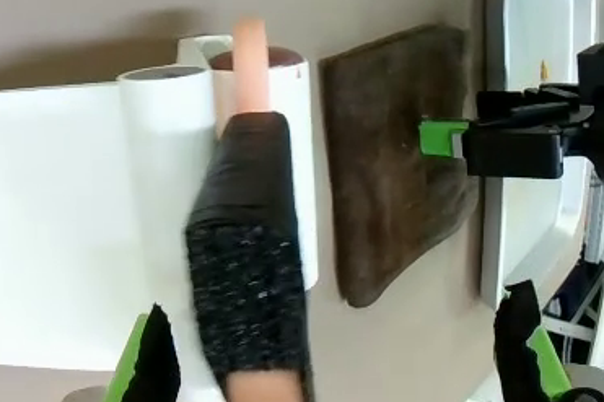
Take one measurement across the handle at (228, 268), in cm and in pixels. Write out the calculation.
True size ~ 2.0 cm
Edges: (189, 272), (299, 261)
Apparent size = sqrt((299 - 189)**2 + (272 - 261)**2) = 111 px
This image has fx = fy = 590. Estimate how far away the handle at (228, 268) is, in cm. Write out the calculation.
Depth = focal length * true size / apparent size = 590 * 2.0 / 111 = 10.6 cm
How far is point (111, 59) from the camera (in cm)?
23.3
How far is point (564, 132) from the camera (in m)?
0.320
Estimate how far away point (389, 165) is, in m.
0.377
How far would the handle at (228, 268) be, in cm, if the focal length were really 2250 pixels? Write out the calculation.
Depth = focal length * true size / apparent size = 2250 * 2.0 / 111 = 40.5 cm
